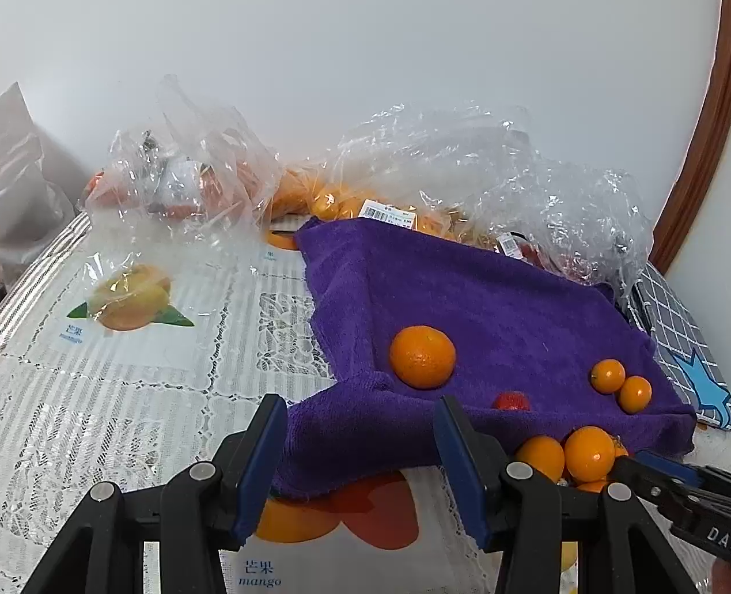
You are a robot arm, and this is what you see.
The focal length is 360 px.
1. From the camera, how far is the purple towel at (481, 305) (inches)?
12.7 inches
2. How far does the spot at (108, 397) lie from the point of view of this shot (inches)?
5.6 inches
3. In this picture, how far from the camera is the spot at (347, 161) (inches)?
15.0 inches
4. Which one is more in the foreground, the spot at (266, 337) or the spot at (256, 208)?
the spot at (266, 337)
5. Estimate the camera's range to the spot at (461, 490). Use inches.
3.1 inches
6. The spot at (349, 168) and the spot at (436, 311): which of them is farther from the lens?
the spot at (349, 168)
